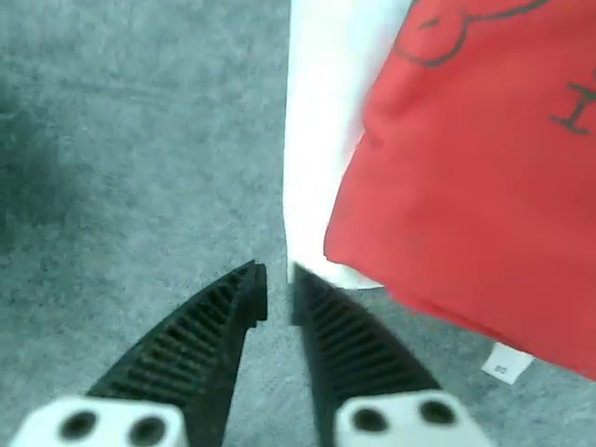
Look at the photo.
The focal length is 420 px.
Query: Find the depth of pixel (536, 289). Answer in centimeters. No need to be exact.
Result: roughly 16 centimeters
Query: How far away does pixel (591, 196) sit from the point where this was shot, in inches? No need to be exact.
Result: roughly 6 inches
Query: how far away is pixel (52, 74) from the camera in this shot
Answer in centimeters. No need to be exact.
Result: roughly 17 centimeters
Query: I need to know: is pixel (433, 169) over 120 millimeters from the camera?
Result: yes
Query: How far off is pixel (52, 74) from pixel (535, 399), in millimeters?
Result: roughly 284 millimeters
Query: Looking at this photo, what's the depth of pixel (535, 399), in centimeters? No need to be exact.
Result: roughly 23 centimeters
